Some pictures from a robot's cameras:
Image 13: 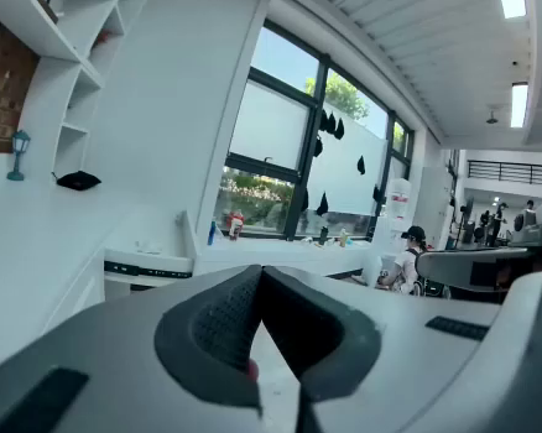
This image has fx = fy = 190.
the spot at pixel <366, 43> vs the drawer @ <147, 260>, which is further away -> The spot at pixel <366, 43>.
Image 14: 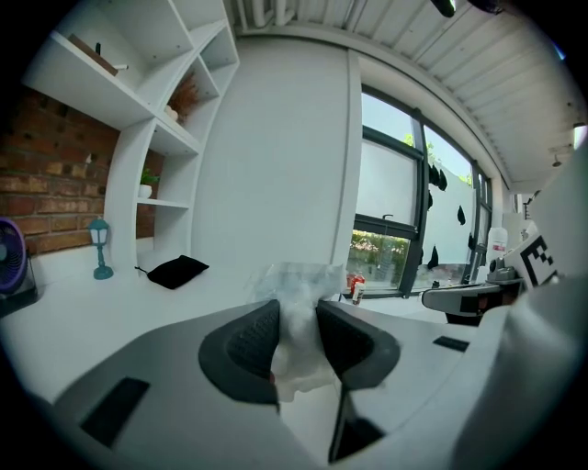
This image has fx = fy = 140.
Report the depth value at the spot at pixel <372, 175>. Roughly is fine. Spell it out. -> Three feet.
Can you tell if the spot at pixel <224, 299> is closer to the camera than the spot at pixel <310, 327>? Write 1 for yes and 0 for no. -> 0
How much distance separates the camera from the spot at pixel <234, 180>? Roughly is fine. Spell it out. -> Two feet.
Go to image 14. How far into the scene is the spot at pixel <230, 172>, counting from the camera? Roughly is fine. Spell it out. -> Two feet.
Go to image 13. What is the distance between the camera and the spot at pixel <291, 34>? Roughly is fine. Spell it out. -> Four feet.
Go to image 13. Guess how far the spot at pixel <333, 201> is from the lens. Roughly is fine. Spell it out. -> Eight feet.
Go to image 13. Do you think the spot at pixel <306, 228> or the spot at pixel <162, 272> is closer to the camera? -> The spot at pixel <162, 272>.
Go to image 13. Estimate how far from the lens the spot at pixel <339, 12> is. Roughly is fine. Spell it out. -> Four feet.
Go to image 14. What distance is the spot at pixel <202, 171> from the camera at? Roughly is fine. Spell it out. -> Two feet.
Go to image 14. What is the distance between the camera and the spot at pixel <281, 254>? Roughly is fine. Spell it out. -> Two feet.
